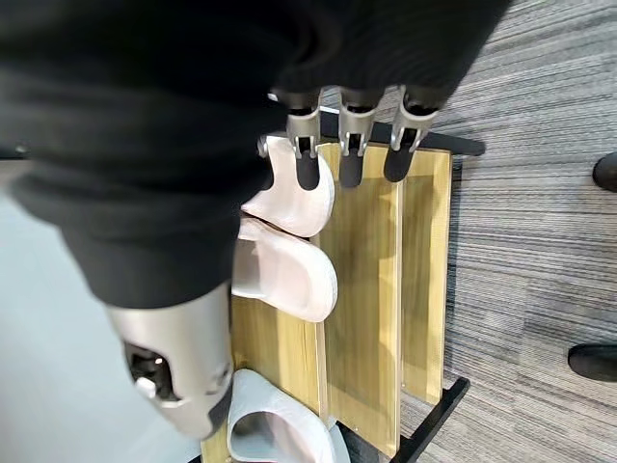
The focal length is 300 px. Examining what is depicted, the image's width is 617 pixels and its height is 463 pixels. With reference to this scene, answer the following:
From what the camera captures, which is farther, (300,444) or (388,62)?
(300,444)

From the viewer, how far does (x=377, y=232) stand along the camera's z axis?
1.479 ft

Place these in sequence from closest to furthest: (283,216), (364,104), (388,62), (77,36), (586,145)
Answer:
(77,36) < (388,62) < (364,104) < (283,216) < (586,145)

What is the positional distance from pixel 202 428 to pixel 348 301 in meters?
0.444

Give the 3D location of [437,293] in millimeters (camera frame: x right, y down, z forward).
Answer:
(281, 94, 593)

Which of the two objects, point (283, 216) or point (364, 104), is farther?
point (283, 216)

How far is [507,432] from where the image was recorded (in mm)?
625

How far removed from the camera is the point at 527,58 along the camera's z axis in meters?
0.498

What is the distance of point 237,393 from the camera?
0.439 meters

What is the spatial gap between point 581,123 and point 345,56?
618 millimetres

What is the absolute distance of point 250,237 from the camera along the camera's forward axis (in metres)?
0.357

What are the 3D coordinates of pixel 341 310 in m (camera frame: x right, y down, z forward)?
(0.081, 0.109, 0.513)

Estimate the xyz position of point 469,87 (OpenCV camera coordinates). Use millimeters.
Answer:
(328, -297, 566)

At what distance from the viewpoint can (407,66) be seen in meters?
0.062

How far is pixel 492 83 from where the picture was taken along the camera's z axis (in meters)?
0.539

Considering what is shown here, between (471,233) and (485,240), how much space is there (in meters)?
0.027

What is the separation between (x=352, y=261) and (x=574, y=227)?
0.374 meters

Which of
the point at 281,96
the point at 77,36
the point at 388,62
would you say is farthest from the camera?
the point at 281,96

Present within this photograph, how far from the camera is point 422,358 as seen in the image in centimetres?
62.8

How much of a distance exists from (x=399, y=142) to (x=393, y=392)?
1.507ft

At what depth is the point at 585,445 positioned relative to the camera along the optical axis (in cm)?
53.1

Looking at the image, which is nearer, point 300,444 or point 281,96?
point 281,96

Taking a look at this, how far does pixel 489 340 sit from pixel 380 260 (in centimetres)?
36.1
